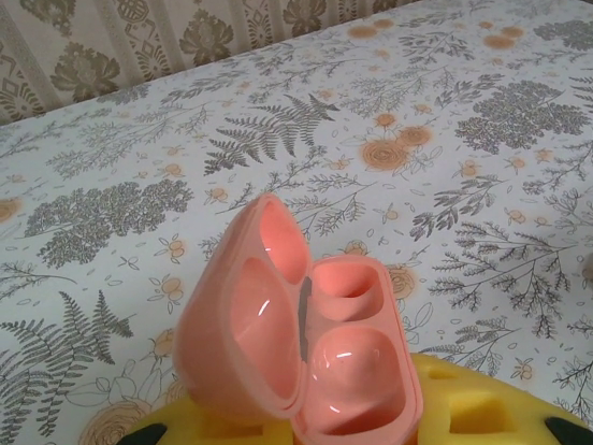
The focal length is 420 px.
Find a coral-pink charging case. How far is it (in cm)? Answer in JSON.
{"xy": [285, 335], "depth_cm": 7.4}
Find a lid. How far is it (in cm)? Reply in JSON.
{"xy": [240, 341], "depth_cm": 6.5}
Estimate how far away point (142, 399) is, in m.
0.241
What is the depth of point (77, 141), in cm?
41.4
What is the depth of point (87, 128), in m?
0.429
